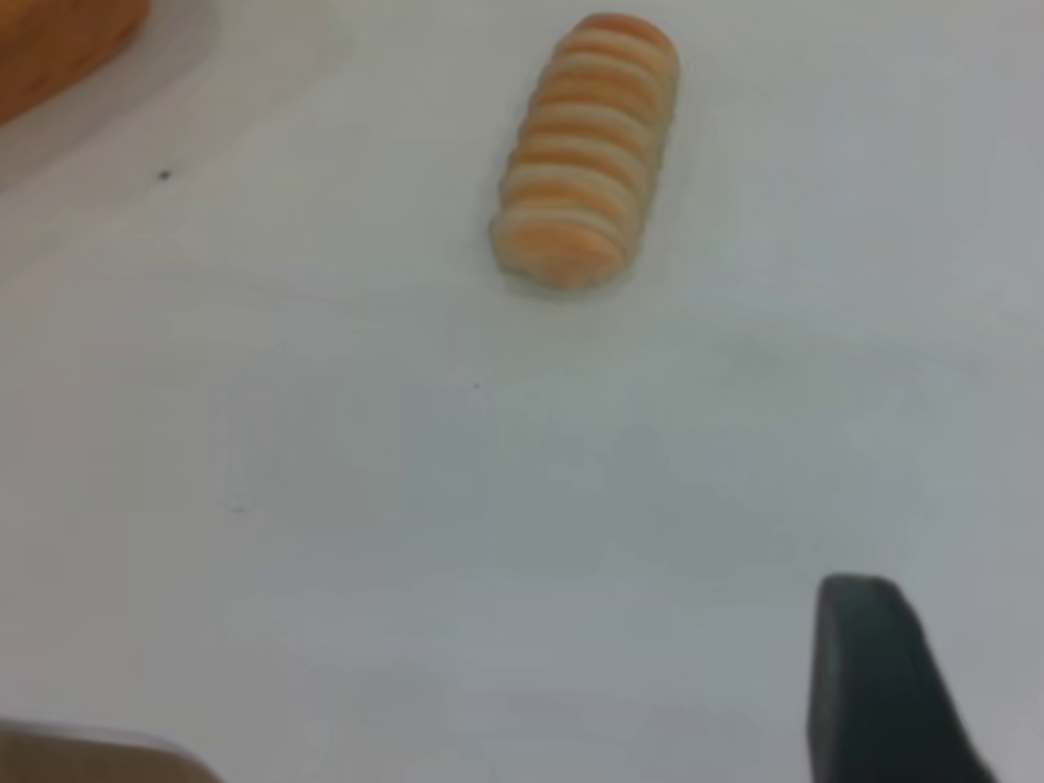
Measured across, the bread at (585, 162) comes to 6cm.
The estimated depth of the bread at (585, 162) from the camera is 48cm.
Seen from the camera, the basket at (69, 24) lies at a depth of 48cm.
The object referred to as the bread at (585, 162) is roughly 13cm long.
